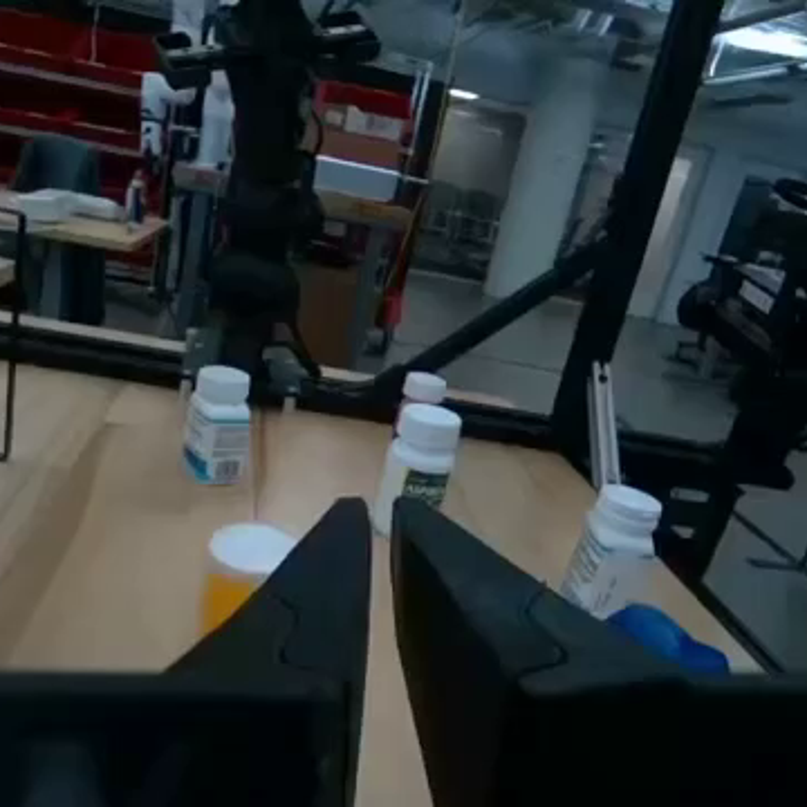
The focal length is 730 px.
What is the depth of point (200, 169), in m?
2.324
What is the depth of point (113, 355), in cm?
77.0
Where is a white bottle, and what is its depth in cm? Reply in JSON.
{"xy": [422, 449], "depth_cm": 51.3}
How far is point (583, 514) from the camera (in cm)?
65.3
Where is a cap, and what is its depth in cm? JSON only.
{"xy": [422, 382], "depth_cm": 68.1}
